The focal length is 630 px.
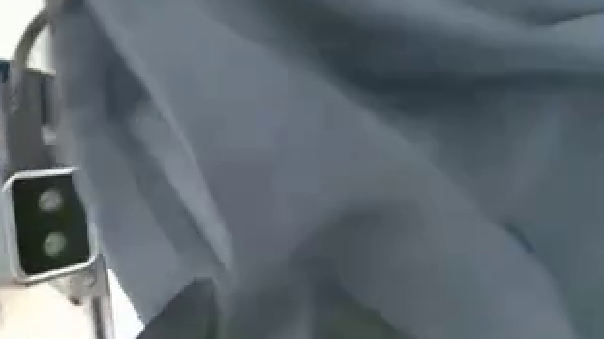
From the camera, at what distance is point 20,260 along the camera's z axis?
22.6cm

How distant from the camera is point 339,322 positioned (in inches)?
3.45

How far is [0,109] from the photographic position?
0.797ft

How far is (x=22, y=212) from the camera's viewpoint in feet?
0.757

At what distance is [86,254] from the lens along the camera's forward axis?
10.09 inches
